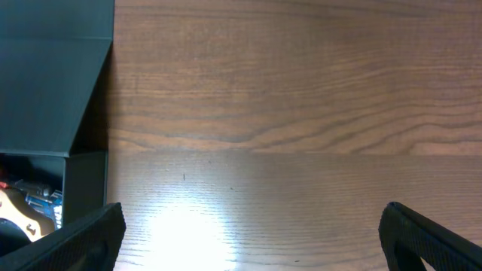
Operator: What tool-frame translation puts the tip on the lid @ 56,40?
[1] right 28 cm, down 5 cm, forward 32 cm [2] left 28 cm, up 5 cm, forward 32 cm [3] left 28 cm, down 5 cm, forward 32 cm [4] right 28 cm, up 5 cm, forward 32 cm
Robot: [2] left 28 cm, up 5 cm, forward 32 cm
